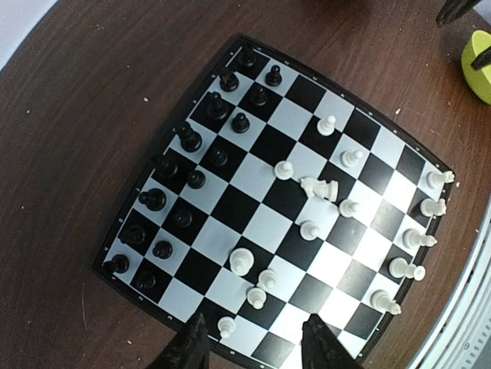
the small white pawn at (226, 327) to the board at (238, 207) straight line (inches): 4
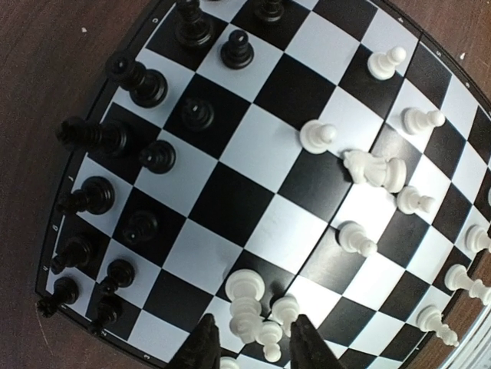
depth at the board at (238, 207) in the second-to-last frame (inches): 9
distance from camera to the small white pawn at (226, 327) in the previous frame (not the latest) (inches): 8
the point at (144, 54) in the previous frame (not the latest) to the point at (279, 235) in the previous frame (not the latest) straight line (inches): 10
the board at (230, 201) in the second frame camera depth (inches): 5
